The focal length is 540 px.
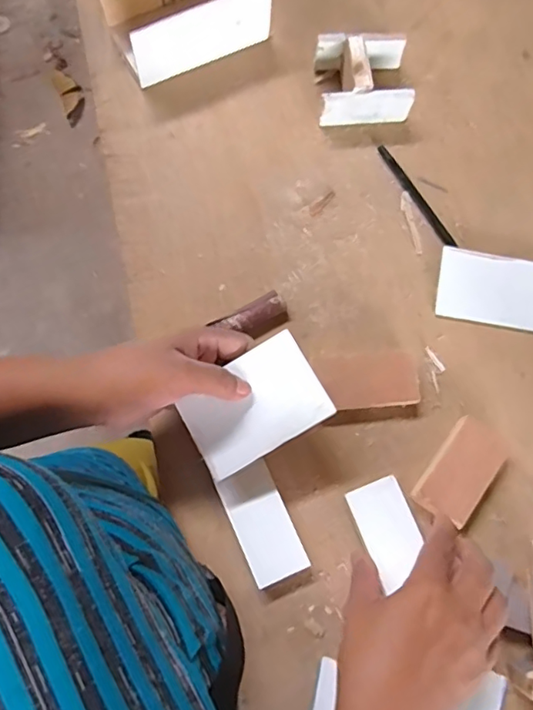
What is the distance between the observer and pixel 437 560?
0.353m

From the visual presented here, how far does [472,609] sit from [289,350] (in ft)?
0.678

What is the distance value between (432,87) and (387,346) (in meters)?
0.282

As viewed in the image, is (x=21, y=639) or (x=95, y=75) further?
(x=95, y=75)

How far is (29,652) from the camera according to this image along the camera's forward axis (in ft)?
0.677

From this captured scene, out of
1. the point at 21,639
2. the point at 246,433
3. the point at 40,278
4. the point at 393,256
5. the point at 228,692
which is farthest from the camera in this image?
the point at 40,278

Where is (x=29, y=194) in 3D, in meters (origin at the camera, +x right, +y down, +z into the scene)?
(-0.597, -0.405, 1.358)

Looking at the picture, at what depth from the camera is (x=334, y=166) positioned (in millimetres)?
521

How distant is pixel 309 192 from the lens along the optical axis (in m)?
0.513

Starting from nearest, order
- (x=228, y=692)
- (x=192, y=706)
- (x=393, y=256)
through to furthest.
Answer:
(x=192, y=706), (x=228, y=692), (x=393, y=256)

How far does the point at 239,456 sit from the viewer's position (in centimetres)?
40.0

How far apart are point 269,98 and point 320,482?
377mm

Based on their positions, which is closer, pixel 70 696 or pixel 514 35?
pixel 70 696

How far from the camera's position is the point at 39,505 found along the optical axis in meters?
0.252

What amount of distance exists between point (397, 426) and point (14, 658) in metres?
0.333

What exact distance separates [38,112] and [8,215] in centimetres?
30.7

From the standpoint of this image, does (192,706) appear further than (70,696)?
Yes

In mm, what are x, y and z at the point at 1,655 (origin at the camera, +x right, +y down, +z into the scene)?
(-97, 110, 198)

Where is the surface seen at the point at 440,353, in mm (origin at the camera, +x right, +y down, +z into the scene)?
(153, -2, 475)

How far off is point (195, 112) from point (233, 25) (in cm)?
9.0

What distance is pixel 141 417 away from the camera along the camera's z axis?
37.9 cm

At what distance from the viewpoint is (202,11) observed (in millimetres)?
495

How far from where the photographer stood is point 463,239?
500 mm
